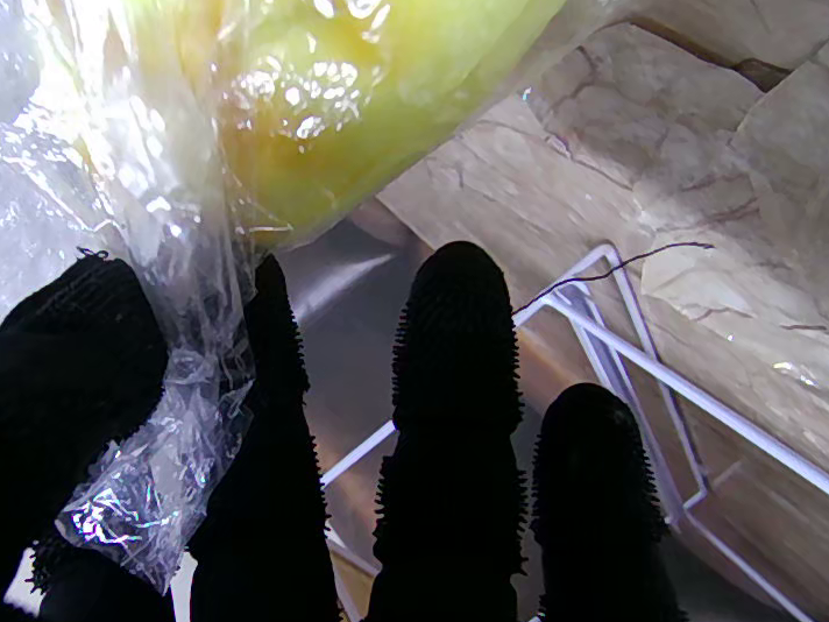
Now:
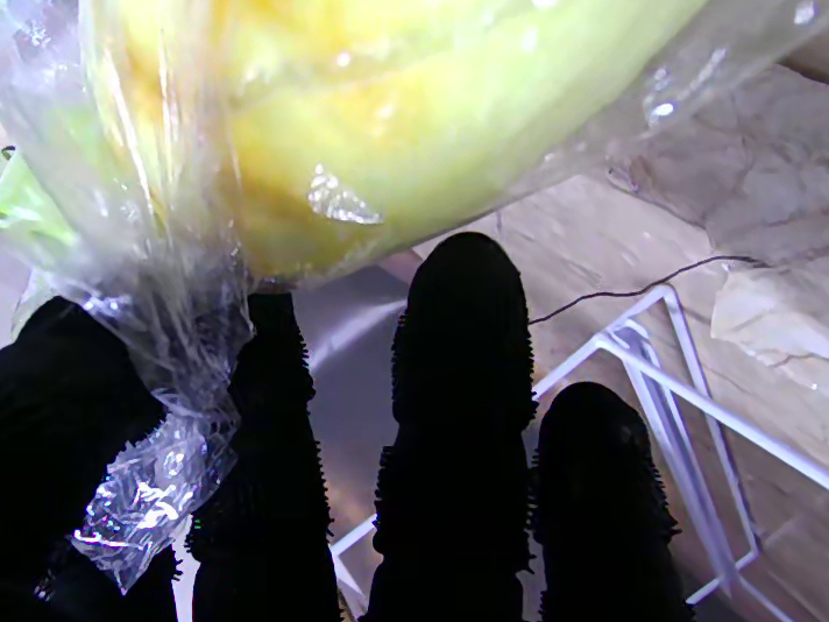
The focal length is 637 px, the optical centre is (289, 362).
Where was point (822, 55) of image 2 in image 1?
[713, 37]
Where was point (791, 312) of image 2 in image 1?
[708, 270]
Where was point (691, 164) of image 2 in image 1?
[616, 133]
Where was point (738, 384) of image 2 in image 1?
[676, 336]
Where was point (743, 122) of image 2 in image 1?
[655, 96]
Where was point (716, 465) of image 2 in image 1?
[663, 411]
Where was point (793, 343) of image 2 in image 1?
[711, 298]
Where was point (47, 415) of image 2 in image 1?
on the gripper
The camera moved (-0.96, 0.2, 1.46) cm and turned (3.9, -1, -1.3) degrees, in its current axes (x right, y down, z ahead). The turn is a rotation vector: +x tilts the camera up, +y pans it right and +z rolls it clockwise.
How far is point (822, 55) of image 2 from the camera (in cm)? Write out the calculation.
Match in image 1: (713, 37)
Lens distortion: too large to triangulate
Estimated depth ~ 11.8 cm
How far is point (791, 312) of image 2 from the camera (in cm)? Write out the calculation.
Match in image 1: (708, 270)
Lens distortion: small
With the camera's turn undone = (708, 270) rotated by (-3.9, 1, 1.3) degrees = (723, 323)
Disparity in x = 723 - 791 = -68 px
Pixels from centre = 723 - 289 = 434 px
Depth = (focal length * move right - pixels from centre * move ahead) / disparity = (637 * (-0.96) - 434 * 1.46) / (-68) = (-611.52 - 633.64) / (-68) = -1245.16 / (-68) = 18.3 cm
